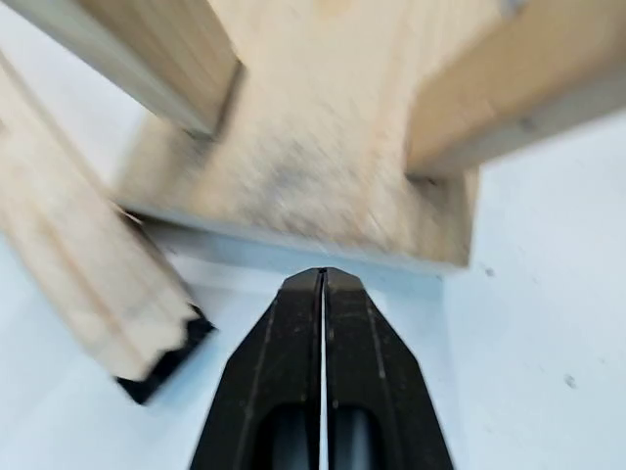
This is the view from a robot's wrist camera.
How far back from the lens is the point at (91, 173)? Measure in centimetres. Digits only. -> 12.4
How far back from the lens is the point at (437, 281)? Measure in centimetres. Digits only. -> 12.7
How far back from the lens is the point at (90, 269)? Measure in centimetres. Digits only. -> 10.9
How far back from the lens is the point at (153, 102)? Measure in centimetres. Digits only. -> 9.4
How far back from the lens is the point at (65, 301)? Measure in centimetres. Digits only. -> 10.7
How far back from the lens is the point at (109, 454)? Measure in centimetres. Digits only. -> 10.5
